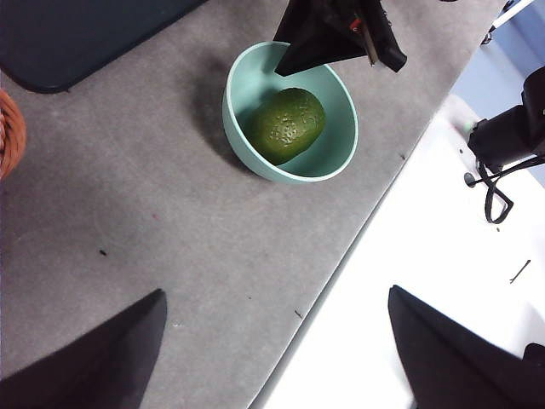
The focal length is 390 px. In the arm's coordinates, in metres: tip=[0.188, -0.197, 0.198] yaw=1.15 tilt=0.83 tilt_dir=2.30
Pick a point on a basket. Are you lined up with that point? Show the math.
Basket: at (12, 121)
Where the gripper would land if it went straight down: (179, 333)
Offset right in the picture ~ -0.112 m
Offset up in the picture ~ 0.103 m
Picture right, in the arm's axes = (cos(yaw), sin(yaw)) = (cos(1.15), sin(1.15)) = (0.408, 0.913)
Picture up, in the arm's axes = (-sin(yaw), cos(yaw)) = (-0.913, 0.408)
Move = offset right * picture right + offset up * picture up = -0.112 * (0.408, 0.913) + 0.103 * (-0.913, 0.408) = (-0.140, -0.060) m
Target = tip + move = (0.188, -0.197) + (-0.140, -0.060) = (0.048, -0.257) m
Distance to move = sqrt((-0.140)**2 + (-0.060)**2) = 0.152 m
Lined up (within 0.02 m)? 0.152 >= 0.02, so no
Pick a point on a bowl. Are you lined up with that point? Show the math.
Bowl: at (252, 81)
Where the gripper would land if it went straight down: (179, 333)
Offset right in the picture ~ 0.038 m
Offset up in the picture ~ 0.206 m
Picture right, in the arm's axes = (cos(yaw), sin(yaw)) = (cos(1.15), sin(1.15)) = (0.408, 0.913)
Picture up, in the arm's axes = (-sin(yaw), cos(yaw)) = (-0.913, 0.408)
Move = offset right * picture right + offset up * picture up = 0.038 * (0.408, 0.913) + 0.206 * (-0.913, 0.408) = (-0.173, 0.119) m
Target = tip + move = (0.188, -0.197) + (-0.173, 0.119) = (0.015, -0.078) m
Distance to move = sqrt((-0.173)**2 + 0.119**2) = 0.210 m
Lined up (within 0.02 m)? 0.210 >= 0.02, so no
